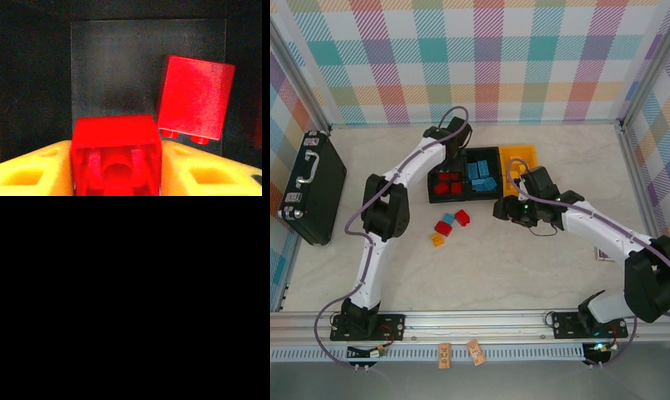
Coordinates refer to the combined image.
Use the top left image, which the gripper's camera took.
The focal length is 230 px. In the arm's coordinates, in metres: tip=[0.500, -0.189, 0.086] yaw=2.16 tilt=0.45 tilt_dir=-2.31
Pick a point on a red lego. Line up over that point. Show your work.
Red lego: pixel (114, 160)
Spot straight below the gripper: (116, 153)
Error right in the picture ≈ 0.002 m
Error up in the picture ≈ 0.002 m
Picture right, in the arm's axes = (cos(yaw), sin(yaw)) = (cos(2.16), sin(2.16)) = (-0.556, 0.831)
Picture up, in the arm's axes = (-sin(yaw), cos(yaw)) = (-0.831, -0.556)
Move = error right × picture right + error up × picture up = 0.002 × (-0.556, 0.831) + 0.002 × (-0.831, -0.556) = (-0.003, 0.001) m
New position = tip + move = (0.500, -0.189) + (-0.003, 0.001) = (0.497, -0.188) m
Distance to move = √((-0.003)² + 0.001²) = 0.003 m
Already lined up (within 0.02 m)? 0.003 < 0.02, so yes
